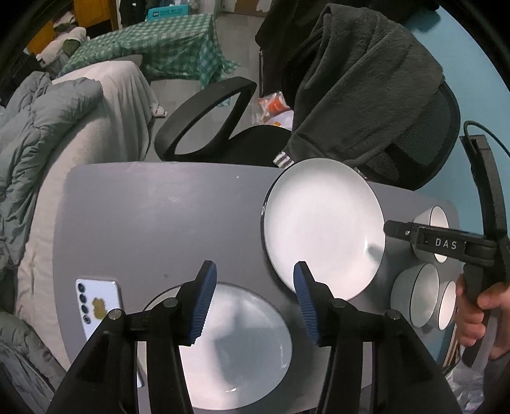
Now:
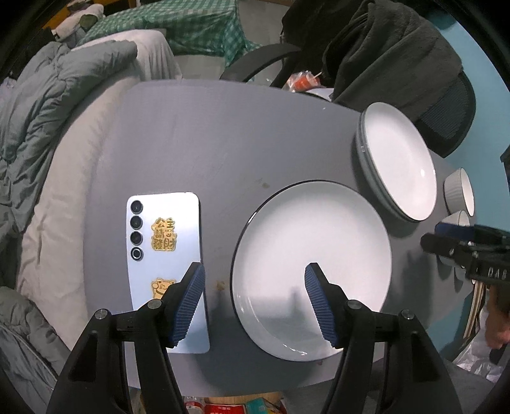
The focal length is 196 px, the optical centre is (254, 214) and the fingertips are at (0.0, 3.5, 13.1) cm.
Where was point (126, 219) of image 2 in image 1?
[76, 295]
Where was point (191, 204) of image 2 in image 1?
[113, 290]
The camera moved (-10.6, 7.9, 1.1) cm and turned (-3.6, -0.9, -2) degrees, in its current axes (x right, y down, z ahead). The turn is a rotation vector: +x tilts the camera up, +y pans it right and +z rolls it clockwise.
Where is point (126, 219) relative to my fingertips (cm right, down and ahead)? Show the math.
In image 1: (76, 295)
Lens distortion: too large to triangulate
Estimated depth ~ 15.2 cm
Right of the camera ~ -11.8 cm
Down from the camera ~ 0.4 cm
Offset = (right, down, depth) - fingertips = (-11.8, 0.4, 15.2) - (0.0, 3.5, 13.1) = (-11.8, -3.1, 2.1) cm
Between the fingers? no
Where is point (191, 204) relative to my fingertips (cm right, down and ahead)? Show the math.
In image 1: (113, 290)
Lens distortion: too large to triangulate
Estimated depth ~ 16.4 cm
Right of the camera ~ -5.5 cm
Down from the camera ~ -0.9 cm
Offset = (right, down, depth) - fingertips = (-5.5, -0.9, 16.4) - (0.0, 3.5, 13.1) = (-5.5, -4.4, 3.3) cm
Between the fingers? no
